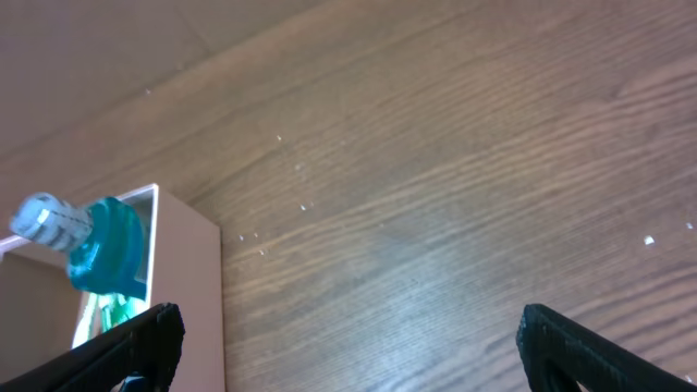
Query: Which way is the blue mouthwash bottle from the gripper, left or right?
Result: left
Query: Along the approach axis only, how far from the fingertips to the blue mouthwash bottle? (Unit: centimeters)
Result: 15.0 cm
